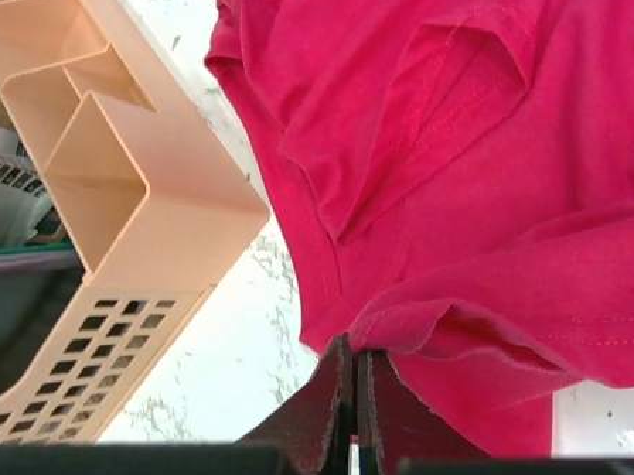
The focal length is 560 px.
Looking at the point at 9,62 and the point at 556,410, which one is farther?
the point at 9,62

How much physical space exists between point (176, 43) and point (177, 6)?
0.089ft

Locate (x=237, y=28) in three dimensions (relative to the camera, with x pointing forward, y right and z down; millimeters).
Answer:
(352, -48, -127)

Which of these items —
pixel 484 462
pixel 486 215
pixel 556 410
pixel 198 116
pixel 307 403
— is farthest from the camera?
pixel 198 116

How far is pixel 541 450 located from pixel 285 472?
0.203m

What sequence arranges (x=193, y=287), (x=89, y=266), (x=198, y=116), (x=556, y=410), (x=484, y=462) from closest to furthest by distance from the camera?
(x=484, y=462) < (x=556, y=410) < (x=89, y=266) < (x=193, y=287) < (x=198, y=116)

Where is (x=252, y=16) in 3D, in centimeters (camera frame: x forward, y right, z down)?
(33.0, -3.6, -12.6)

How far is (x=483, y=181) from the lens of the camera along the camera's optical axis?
26.2cm

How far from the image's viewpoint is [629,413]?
0.217m

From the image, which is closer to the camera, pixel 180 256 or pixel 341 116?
pixel 341 116

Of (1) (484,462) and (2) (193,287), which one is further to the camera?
(2) (193,287)

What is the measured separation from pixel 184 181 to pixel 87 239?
0.065 meters

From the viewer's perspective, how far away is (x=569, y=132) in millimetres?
238

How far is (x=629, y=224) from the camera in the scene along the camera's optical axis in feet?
0.635

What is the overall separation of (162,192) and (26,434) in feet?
0.707

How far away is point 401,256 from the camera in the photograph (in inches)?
11.14

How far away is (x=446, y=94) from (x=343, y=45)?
0.068 m

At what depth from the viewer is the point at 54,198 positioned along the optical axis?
1.071ft

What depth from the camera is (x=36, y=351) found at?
333mm

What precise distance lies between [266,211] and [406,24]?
0.134 m

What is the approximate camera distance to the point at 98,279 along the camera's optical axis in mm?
300

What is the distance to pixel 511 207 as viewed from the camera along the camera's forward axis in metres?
0.252

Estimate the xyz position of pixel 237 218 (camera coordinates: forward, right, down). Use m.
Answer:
(0.329, -0.046, -0.011)
